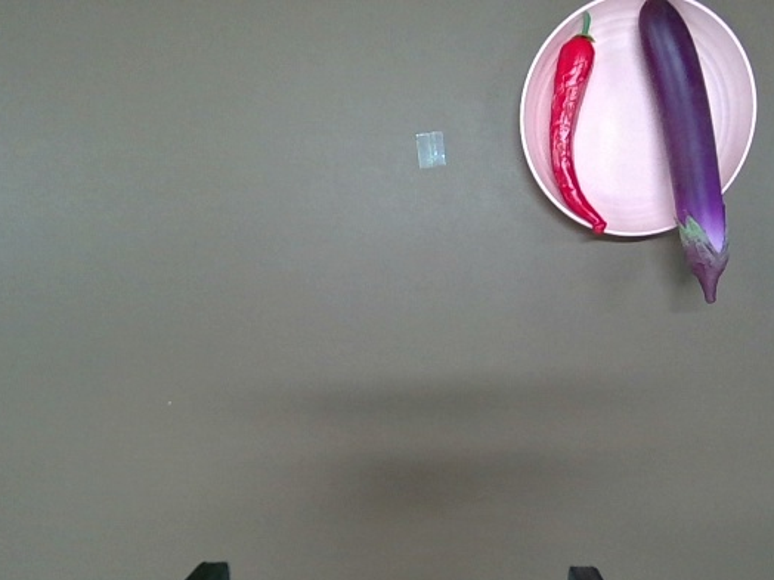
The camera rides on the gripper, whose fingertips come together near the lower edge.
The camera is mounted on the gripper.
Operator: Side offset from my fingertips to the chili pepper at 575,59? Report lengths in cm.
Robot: right by 12.3
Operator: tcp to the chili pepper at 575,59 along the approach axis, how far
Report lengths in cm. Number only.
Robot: 32.7
